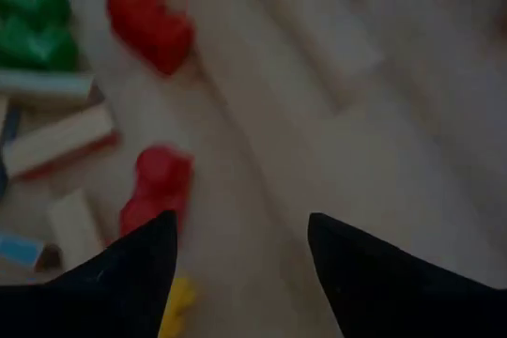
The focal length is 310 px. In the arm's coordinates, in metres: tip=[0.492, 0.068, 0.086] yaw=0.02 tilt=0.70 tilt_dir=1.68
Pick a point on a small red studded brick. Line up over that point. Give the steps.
Small red studded brick: pixel (155, 189)
Where the gripper would land: (245, 245)
Offset right in the picture: about -0.053 m
Offset up in the picture: about 0.031 m
Picture right, in the arm's axes = (cos(yaw), sin(yaw)) = (cos(0.02), sin(0.02)) = (1.000, 0.020)
Picture up, in the arm's axes = (-sin(yaw), cos(yaw)) = (-0.020, 1.000)
Move = offset right * picture right + offset up * picture up = -0.053 * (1.000, 0.020) + 0.031 * (-0.020, 1.000) = (-0.054, 0.030) m
New position = tip + move = (0.492, 0.068) + (-0.054, 0.030) = (0.438, 0.098) m
Distance to move = sqrt((-0.054)^2 + 0.030^2) = 0.062 m
Lined up before the move (within 0.02 m)? 0.062 >= 0.02, so no
